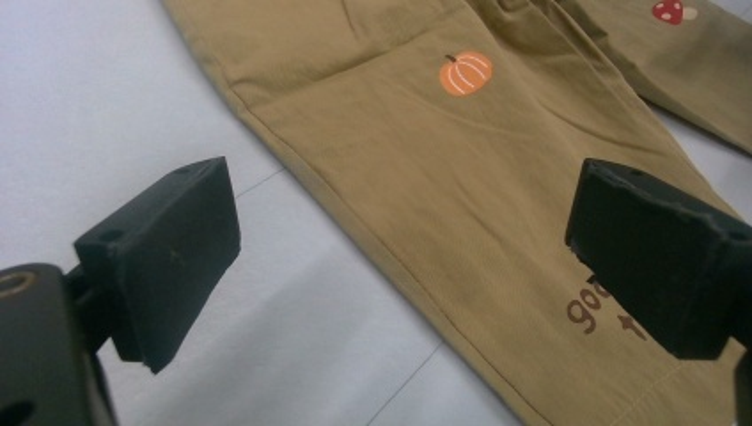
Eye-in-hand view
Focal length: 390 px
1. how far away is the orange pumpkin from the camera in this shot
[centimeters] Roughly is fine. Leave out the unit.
19
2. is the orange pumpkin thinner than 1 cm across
no
